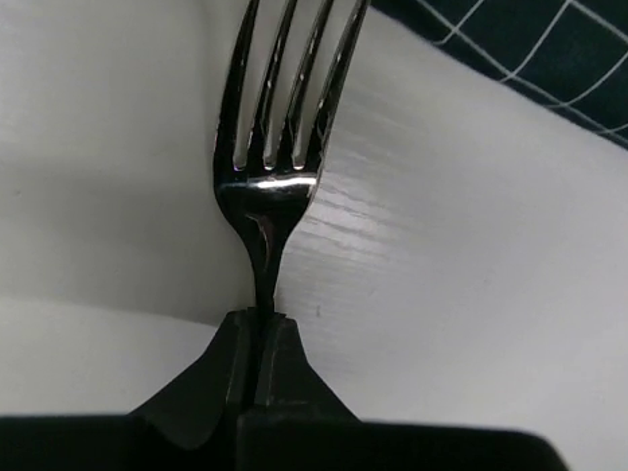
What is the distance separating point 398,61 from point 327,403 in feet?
0.248

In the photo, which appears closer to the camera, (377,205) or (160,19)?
(160,19)

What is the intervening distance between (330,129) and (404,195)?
30 mm

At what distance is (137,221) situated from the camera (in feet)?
0.399

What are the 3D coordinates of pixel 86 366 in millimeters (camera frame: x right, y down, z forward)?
(-63, 36, 141)

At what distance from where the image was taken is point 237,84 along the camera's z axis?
111 millimetres

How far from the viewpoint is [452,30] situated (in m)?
0.108

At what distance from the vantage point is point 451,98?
0.129 m

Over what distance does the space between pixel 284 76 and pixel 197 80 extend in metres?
0.018

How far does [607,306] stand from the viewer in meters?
0.195

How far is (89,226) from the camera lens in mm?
119

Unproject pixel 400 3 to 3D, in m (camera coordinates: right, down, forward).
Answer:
(0.016, -0.043, 0.103)

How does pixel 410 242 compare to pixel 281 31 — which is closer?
pixel 281 31

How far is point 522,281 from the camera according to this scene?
0.173 metres

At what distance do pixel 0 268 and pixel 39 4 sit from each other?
0.195ft

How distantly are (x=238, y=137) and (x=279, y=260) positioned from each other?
0.034 metres

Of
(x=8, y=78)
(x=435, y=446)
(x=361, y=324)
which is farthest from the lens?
(x=361, y=324)

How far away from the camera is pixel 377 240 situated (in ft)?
0.479

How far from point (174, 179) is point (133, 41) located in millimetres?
30

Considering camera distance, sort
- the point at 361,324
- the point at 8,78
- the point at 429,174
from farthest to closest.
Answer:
the point at 361,324 > the point at 429,174 > the point at 8,78

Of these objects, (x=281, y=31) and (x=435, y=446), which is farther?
(x=281, y=31)

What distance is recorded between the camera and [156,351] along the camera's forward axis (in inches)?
5.72

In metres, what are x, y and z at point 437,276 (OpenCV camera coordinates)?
(0.037, 0.013, 0.161)
